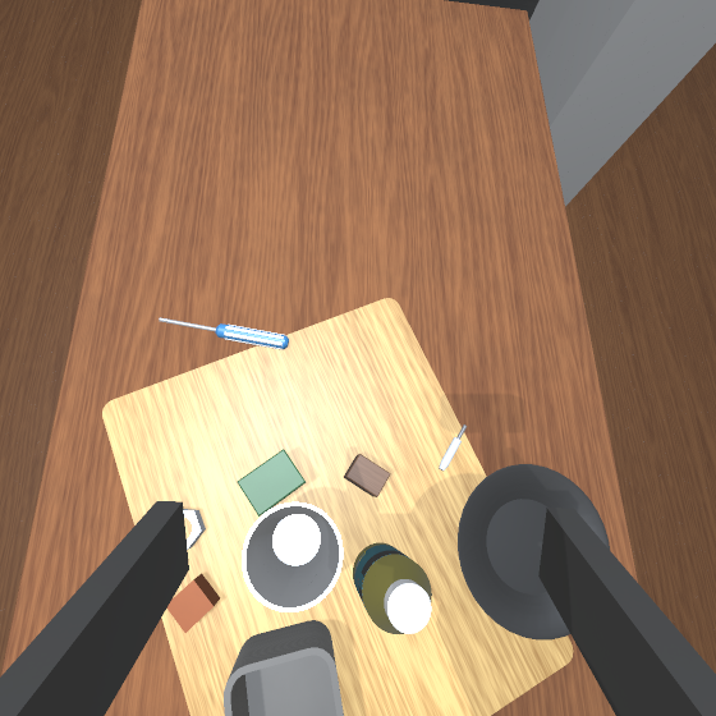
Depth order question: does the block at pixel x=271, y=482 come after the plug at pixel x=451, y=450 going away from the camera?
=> No
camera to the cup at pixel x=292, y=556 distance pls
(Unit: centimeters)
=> 37.8cm
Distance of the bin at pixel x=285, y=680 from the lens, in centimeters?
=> 35.0cm
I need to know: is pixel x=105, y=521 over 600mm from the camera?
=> No
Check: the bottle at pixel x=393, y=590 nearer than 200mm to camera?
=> No
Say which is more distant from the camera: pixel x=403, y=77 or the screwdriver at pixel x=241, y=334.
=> Pixel x=403, y=77
